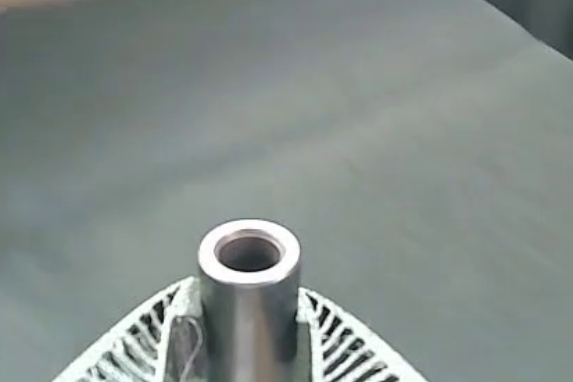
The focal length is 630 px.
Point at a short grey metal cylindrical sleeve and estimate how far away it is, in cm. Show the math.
Location: (247, 334)
Edge pixels: (204, 318), (296, 318)
Size in the image = 296 − 204 = 92 px
Actual size ≈ 1.7 cm
Distance from the camera = focal length × actual size ÷ size in the image = 630 × 1.7 ÷ 92 = 11.6 cm
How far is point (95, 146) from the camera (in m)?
0.350
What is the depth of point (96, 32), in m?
0.416
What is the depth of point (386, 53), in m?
0.447
